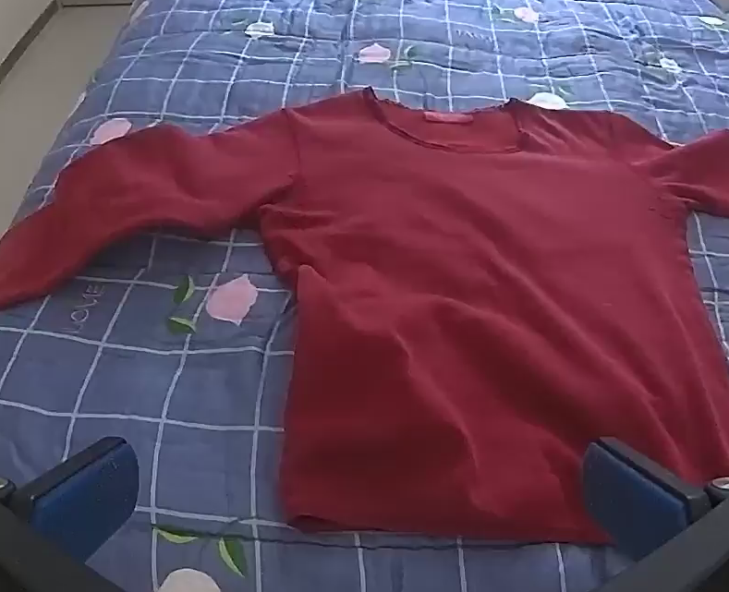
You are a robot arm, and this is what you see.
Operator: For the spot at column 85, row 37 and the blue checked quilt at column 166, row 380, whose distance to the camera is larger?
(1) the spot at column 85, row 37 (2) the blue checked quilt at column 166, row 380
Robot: (1) the spot at column 85, row 37
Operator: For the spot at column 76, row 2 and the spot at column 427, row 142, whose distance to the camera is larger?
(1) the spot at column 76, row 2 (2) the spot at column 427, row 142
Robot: (1) the spot at column 76, row 2
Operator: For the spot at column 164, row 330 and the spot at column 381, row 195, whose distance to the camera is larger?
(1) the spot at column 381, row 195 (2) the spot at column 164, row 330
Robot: (1) the spot at column 381, row 195
